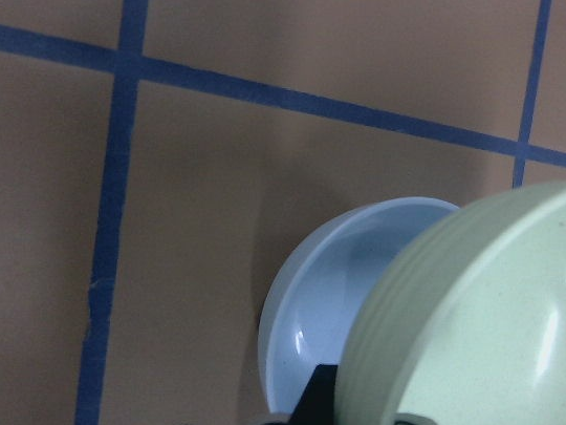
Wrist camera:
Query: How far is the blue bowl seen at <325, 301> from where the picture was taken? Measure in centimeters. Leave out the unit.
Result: 24.8
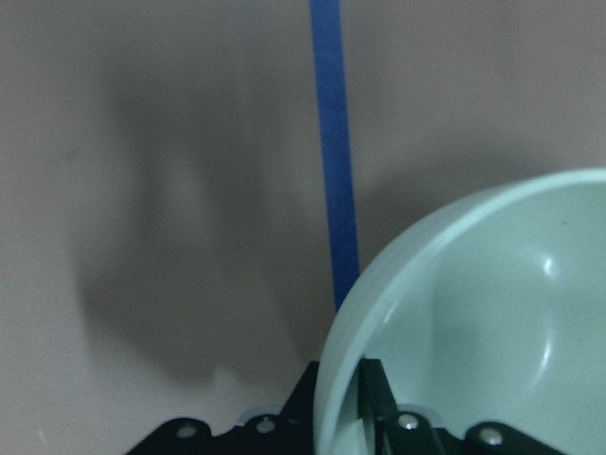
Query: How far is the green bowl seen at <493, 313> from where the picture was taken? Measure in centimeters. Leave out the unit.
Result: 15.6
